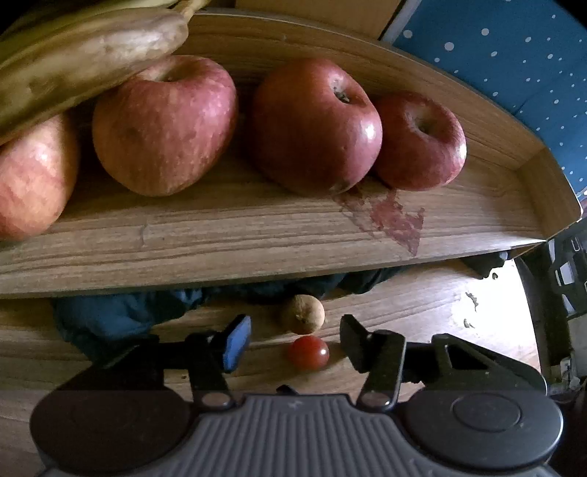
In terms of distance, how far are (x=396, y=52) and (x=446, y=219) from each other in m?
0.122

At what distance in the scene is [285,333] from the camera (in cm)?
18.0

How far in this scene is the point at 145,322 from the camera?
0.451 feet

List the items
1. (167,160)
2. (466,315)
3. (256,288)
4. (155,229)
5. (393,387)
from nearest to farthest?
1. (393,387)
2. (167,160)
3. (155,229)
4. (256,288)
5. (466,315)

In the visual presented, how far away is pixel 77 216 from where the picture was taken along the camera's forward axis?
100mm

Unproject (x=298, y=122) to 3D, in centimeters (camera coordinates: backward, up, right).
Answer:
(-10.2, 5.4, 0.1)

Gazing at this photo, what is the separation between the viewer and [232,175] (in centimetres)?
13.3

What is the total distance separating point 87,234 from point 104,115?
0.056m

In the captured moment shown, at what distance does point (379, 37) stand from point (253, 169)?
121mm

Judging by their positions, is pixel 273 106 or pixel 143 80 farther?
pixel 273 106

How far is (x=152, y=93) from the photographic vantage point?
2.88 inches

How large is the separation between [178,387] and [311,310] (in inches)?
3.91

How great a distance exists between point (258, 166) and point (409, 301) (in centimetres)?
17.2

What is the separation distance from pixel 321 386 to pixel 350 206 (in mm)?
121

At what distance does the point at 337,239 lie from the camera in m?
0.140

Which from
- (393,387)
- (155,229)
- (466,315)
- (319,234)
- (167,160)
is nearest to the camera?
(393,387)

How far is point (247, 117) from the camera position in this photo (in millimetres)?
111

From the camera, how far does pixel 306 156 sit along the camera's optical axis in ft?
0.363

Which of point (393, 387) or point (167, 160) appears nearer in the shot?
point (393, 387)

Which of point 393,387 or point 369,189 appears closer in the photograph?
point 393,387

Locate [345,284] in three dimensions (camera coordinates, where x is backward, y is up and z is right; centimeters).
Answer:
(-19.5, -2.2, 3.5)

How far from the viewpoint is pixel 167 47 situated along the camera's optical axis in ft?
0.205

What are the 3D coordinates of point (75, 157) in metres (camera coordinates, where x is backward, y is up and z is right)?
(-0.085, 0.043, -0.098)
